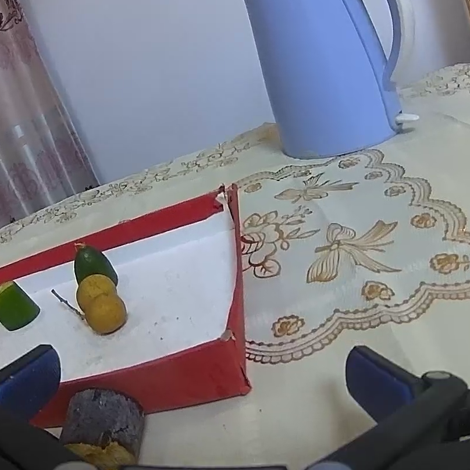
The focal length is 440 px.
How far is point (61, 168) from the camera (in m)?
1.421
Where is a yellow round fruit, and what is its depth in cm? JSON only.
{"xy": [98, 285], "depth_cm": 29.9}
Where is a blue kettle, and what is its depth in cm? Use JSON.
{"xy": [327, 70], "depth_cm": 41.1}
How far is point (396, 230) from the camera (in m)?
0.268
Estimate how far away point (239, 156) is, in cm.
56.4
